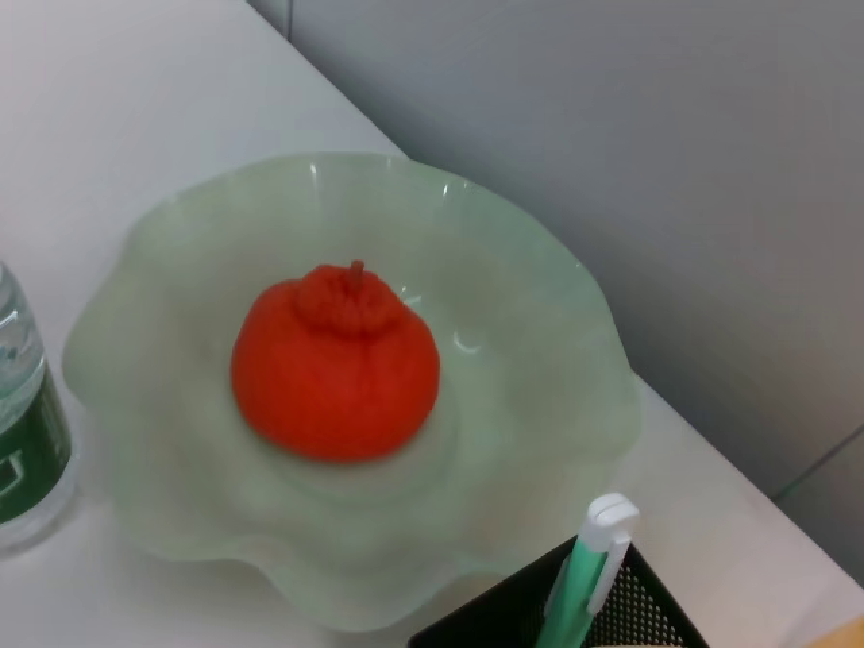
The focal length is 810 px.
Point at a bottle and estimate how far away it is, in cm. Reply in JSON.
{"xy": [20, 431], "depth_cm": 25.3}
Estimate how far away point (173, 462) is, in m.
0.31
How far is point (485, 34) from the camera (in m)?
0.41
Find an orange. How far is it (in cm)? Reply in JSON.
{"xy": [336, 365], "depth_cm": 31.8}
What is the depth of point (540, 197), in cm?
43.8
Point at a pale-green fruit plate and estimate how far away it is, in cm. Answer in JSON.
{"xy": [540, 311], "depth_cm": 37.3}
